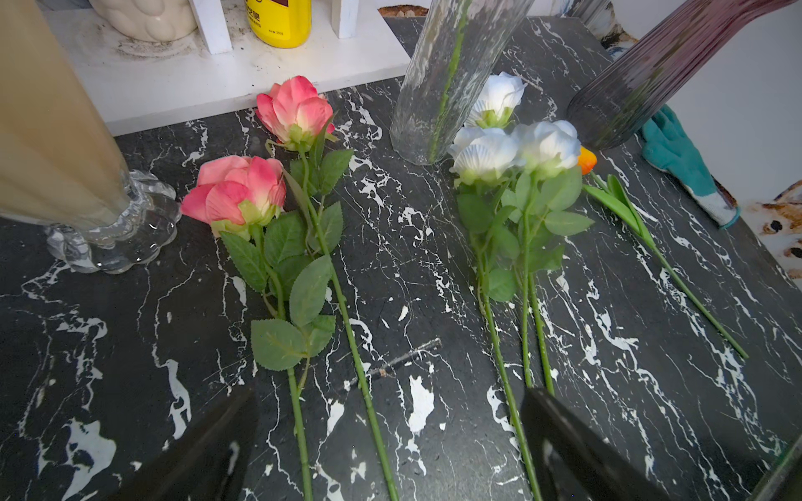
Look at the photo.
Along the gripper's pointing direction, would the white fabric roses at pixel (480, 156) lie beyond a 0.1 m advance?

yes

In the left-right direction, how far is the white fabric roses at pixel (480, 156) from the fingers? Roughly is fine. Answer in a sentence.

The left/right displacement of the white fabric roses at pixel (480, 156) relative to the tool tip is 4 in right.

